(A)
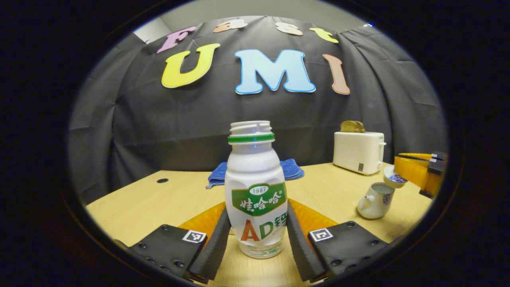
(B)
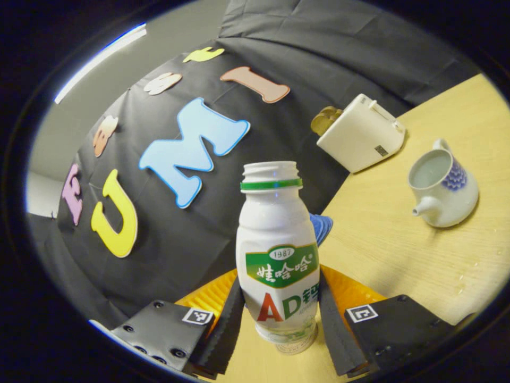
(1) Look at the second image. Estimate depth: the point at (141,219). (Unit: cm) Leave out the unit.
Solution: 54.2
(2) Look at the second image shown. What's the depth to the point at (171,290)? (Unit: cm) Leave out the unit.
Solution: 51.0
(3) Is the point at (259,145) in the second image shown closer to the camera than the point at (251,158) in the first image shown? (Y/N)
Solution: N
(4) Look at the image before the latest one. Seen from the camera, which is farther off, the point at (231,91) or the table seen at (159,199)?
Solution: point at (231,91)
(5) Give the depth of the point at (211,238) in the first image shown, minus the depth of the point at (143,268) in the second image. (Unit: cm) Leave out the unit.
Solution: -45.4
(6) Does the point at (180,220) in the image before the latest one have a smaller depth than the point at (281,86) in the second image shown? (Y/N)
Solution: Y
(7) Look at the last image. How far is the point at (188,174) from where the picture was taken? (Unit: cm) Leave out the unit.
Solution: 55.2
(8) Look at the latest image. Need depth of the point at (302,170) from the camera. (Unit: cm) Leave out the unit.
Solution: 55.3
